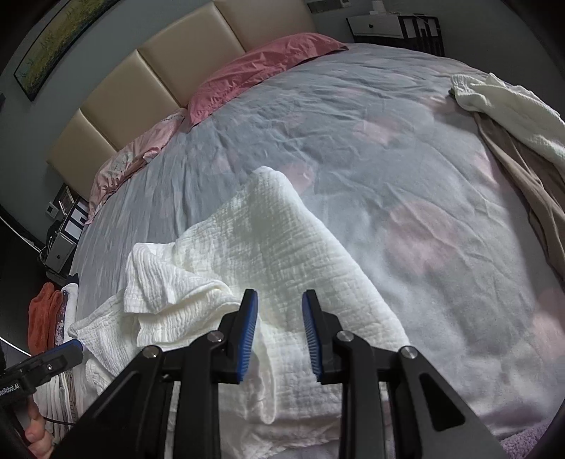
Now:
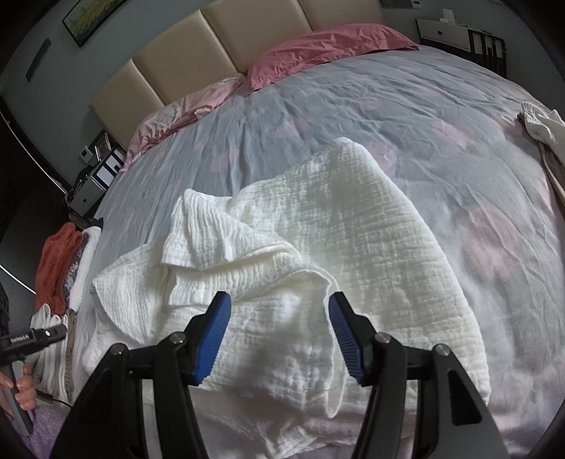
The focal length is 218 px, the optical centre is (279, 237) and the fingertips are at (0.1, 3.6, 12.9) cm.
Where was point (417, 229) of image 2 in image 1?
[325, 248]
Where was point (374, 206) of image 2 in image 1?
[283, 233]
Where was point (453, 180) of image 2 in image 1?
[372, 183]
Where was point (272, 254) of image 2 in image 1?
[205, 292]
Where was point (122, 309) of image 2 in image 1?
[108, 357]
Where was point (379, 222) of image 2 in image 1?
[289, 248]
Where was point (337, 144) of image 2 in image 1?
[255, 175]
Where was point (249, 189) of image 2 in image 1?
[187, 234]
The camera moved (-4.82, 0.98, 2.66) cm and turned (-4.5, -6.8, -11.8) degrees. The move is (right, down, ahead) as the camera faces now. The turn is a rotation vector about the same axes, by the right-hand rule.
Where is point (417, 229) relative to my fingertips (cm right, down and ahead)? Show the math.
Match in image 1: (325, 248)
Lens distortion: too large to triangulate
Depth ≈ 13.8 cm
Right of the camera ≈ 10.3 cm
Down from the camera ≈ -0.6 cm
From the fingertips = (right, down, depth) − fingertips = (10.3, -0.6, 13.8) − (0.1, 3.6, 12.9) = (10.2, -4.2, 0.9) cm
Between the fingers? no
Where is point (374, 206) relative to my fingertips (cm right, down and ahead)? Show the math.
Match in image 1: (283, 233)
Lens distortion: too large to triangulate
Depth ≈ 16.4 cm
Right of the camera ≈ 7.7 cm
Down from the camera ≈ -2.6 cm
From the fingertips = (right, down, depth) − fingertips = (7.7, -2.6, 16.4) − (0.1, 3.6, 12.9) = (7.6, -6.2, 3.5) cm
Between the fingers? no
